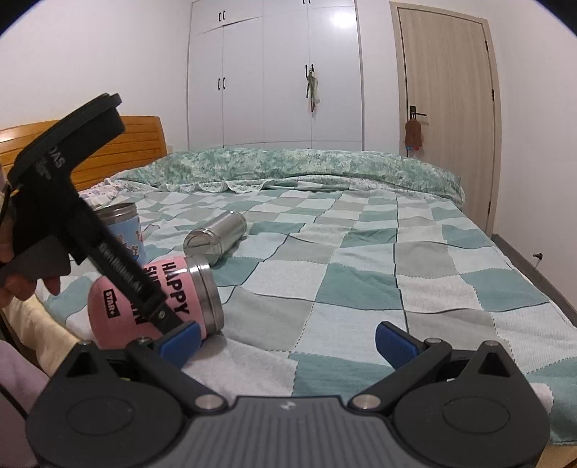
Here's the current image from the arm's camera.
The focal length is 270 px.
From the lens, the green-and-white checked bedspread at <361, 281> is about 34.0 centimetres away.
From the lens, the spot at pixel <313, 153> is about 110.8 centimetres away.
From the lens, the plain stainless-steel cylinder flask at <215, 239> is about 39.2 centimetres away.
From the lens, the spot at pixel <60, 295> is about 29.5 centimetres away.
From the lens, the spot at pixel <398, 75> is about 168.3 centimetres away.
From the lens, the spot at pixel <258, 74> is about 202.9 centimetres away.
